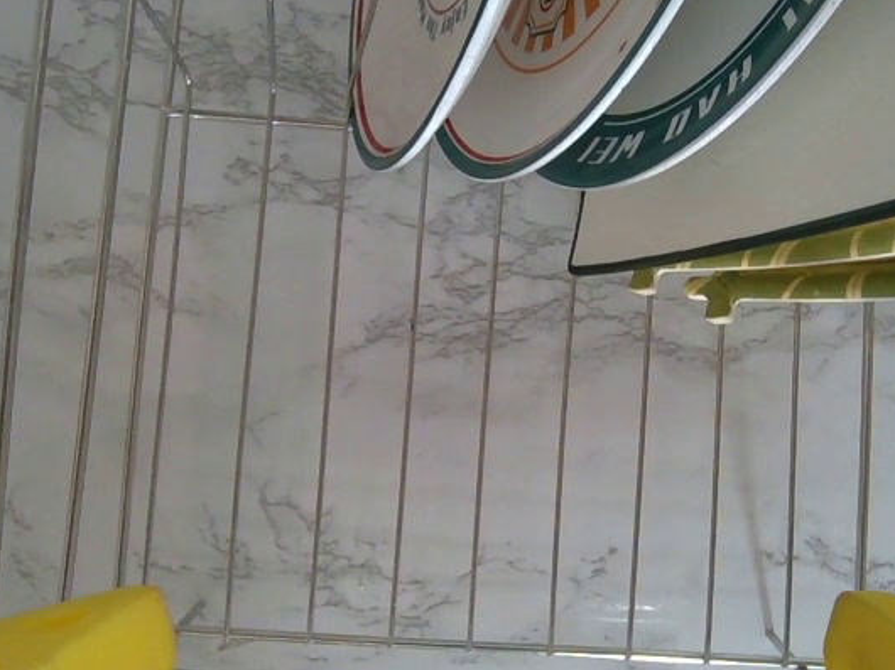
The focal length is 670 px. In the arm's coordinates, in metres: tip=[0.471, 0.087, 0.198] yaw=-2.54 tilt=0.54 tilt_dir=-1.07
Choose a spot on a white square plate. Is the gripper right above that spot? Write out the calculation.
White square plate: at (868, 108)
Spot straight below the gripper: (474, 500)
Offset right in the picture ≈ 0.091 m
Offset up in the picture ≈ 0.105 m
Picture right, in the arm's axes = (cos(yaw), sin(yaw)) = (cos(-2.54), sin(-2.54)) = (-0.824, -0.566)
Picture up, in the arm's axes = (-sin(yaw), cos(yaw)) = (0.566, -0.824)
Move = offset right * picture right + offset up * picture up = 0.091 * (-0.824, -0.566) + 0.105 * (0.566, -0.824) = (-0.016, -0.138) m
Target = tip + move = (0.471, 0.087) + (-0.016, -0.138) = (0.455, -0.051) m
Distance to move = sqrt((-0.016)^2 + (-0.138)^2) = 0.139 m
Lined up (within 0.02 m)? 0.139 >= 0.02, so no
